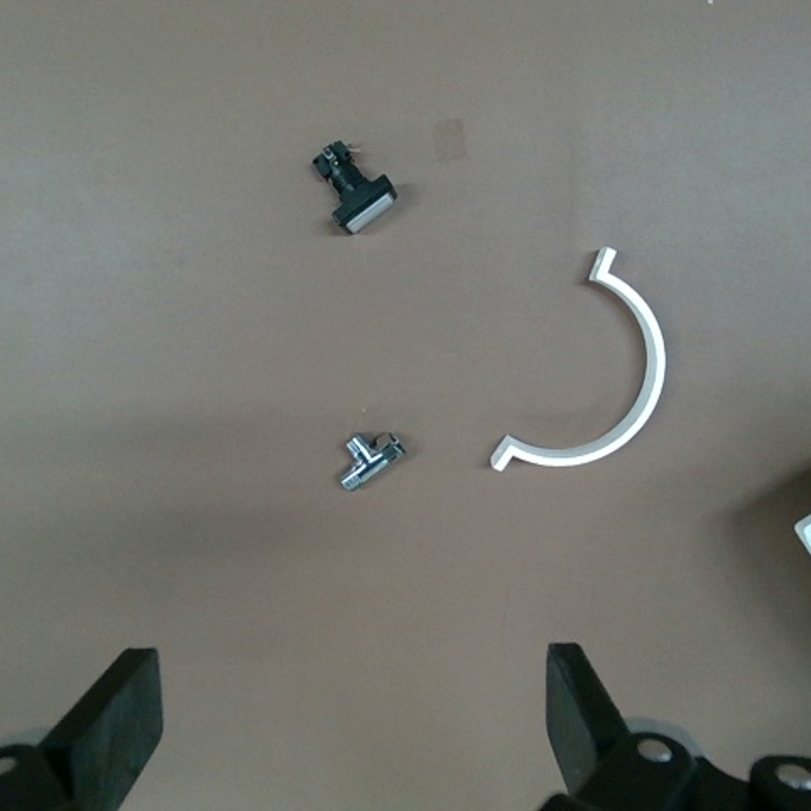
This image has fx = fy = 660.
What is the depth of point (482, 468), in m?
0.56
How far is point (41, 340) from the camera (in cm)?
55.0
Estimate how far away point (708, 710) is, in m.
0.59
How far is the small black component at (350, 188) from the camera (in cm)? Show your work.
Actual size ~ 6.5 cm
Endpoints: (317, 155), (377, 215)
Size in the image = sqrt((377 - 317)**2 + (215 - 155)**2) = 85 px
Depth = focal length * actual size / size in the image = 660 * 6.5 / 85 = 50.5 cm
